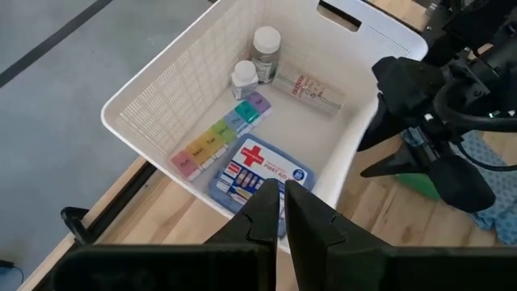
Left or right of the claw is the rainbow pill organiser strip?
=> left
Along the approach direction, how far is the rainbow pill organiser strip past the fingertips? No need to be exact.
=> 371 millimeters
